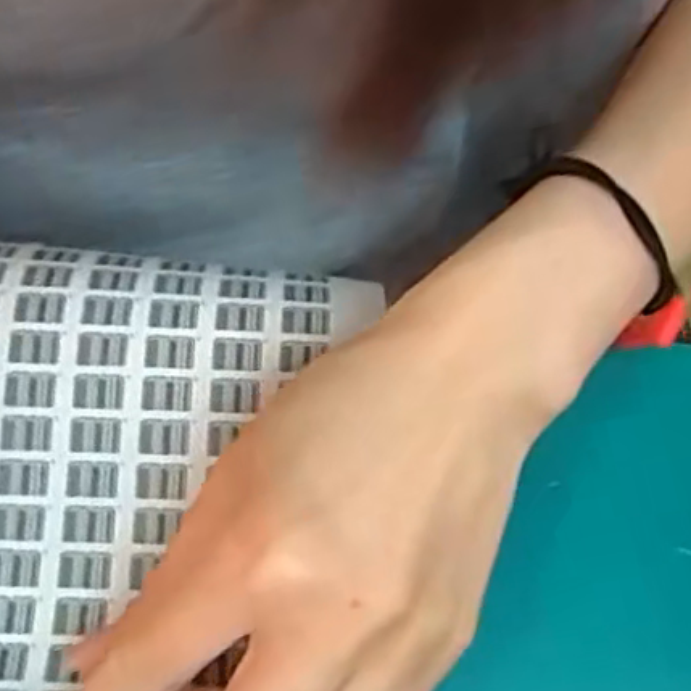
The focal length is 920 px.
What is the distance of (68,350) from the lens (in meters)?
0.275

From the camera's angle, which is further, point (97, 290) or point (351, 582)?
point (97, 290)

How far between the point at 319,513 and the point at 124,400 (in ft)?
0.330

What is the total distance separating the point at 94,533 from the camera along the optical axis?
0.260 m

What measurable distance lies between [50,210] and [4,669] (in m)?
0.178

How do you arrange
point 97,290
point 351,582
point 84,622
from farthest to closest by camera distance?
point 97,290
point 84,622
point 351,582

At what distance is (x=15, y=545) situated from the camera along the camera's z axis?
0.259m

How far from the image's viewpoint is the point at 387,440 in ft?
0.696

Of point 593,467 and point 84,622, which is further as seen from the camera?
point 593,467

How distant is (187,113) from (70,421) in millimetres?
115

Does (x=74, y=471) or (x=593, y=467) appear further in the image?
(x=593, y=467)

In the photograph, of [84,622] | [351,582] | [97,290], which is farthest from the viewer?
[97,290]

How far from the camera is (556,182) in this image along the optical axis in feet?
0.813

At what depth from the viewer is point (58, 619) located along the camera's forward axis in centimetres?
25.2

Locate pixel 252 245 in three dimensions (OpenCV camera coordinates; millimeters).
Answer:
(-36, -37, 363)

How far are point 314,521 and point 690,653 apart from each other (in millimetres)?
142

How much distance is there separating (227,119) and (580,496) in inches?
6.77

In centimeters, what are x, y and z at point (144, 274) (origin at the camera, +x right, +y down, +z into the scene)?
(-6.3, -2.1, 29.3)

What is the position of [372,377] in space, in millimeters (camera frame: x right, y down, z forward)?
(7, 8, 223)

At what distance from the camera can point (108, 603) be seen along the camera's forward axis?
0.254m

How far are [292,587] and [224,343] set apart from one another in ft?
0.358

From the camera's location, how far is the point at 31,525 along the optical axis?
0.261 m

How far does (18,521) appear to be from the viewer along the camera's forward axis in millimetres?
261
